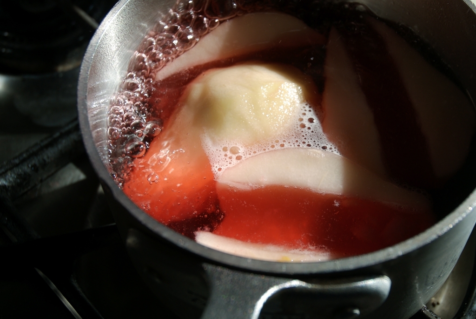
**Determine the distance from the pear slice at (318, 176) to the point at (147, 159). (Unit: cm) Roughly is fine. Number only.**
7

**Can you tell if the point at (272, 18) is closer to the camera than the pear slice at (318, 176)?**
No.

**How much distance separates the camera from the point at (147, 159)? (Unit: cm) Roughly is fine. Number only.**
25

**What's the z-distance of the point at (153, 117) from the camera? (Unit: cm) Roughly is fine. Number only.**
26

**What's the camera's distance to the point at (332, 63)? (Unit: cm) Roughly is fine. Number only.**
29

